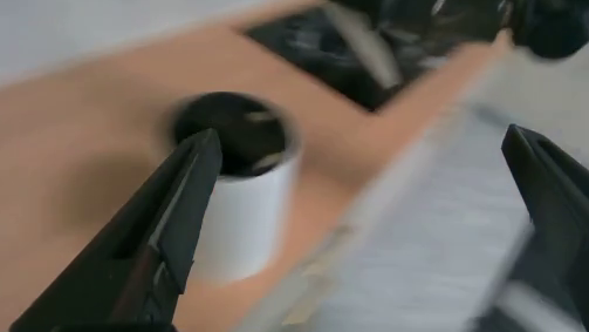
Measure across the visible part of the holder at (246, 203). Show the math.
True size ≈ 23.2 cm
Edge pixels: (226, 91), (258, 271)
Apparent size = √((258 − 226)² + (271 − 91)²) = 183 px
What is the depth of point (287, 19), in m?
1.000
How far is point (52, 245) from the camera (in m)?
0.448
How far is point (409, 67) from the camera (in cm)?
101.5
